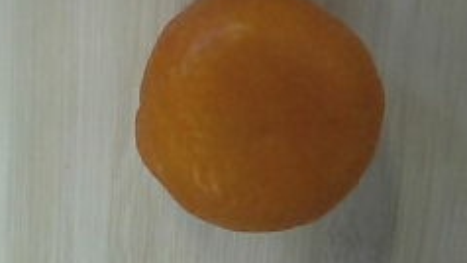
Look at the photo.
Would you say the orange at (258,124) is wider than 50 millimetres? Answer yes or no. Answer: yes
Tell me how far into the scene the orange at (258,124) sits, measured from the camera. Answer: Close to 0.244 metres.
